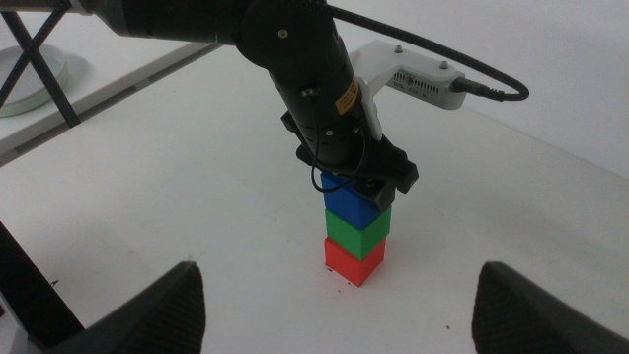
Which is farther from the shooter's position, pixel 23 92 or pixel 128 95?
pixel 128 95

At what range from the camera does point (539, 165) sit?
0.640 meters

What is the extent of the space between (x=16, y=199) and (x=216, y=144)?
287mm

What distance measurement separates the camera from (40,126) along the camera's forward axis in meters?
0.738

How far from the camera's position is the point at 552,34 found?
1.852 ft

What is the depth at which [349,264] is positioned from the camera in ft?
1.633

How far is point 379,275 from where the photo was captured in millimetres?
526

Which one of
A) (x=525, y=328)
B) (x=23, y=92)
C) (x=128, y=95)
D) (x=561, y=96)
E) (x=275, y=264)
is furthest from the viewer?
(x=128, y=95)

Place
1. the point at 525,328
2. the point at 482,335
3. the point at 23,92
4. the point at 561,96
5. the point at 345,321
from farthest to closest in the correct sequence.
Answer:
the point at 23,92, the point at 561,96, the point at 345,321, the point at 482,335, the point at 525,328

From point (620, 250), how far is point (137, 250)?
0.593m

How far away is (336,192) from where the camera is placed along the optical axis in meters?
0.418

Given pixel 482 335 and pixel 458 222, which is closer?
pixel 482 335

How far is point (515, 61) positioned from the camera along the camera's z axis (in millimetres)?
623

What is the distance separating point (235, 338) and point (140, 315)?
427 mm

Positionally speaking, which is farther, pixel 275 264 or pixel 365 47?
pixel 275 264

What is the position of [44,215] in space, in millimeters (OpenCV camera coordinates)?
(-366, 52, 611)

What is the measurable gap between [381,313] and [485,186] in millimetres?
244

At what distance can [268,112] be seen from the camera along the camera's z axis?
28.78 inches

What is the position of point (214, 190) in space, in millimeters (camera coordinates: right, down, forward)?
(-139, 19, 624)

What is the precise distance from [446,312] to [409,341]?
0.178 feet

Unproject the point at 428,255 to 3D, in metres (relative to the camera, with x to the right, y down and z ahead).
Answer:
(0.137, 0.095, 0.541)

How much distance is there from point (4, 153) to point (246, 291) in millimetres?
490

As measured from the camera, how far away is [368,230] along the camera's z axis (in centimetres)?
44.7
